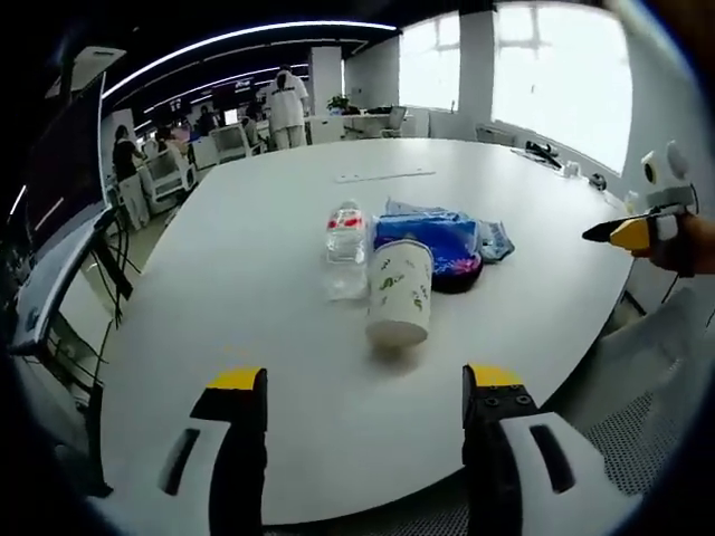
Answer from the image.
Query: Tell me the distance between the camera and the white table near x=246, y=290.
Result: approx. 27 centimetres
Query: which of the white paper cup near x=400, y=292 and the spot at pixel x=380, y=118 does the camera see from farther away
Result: the spot at pixel x=380, y=118
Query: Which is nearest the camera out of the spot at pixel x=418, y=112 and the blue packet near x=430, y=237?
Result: the blue packet near x=430, y=237
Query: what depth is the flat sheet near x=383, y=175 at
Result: approx. 59 centimetres
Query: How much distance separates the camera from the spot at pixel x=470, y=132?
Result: approx. 177 centimetres
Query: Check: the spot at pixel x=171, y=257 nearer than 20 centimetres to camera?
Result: no
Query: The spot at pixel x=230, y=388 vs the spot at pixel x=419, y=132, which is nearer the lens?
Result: the spot at pixel x=230, y=388
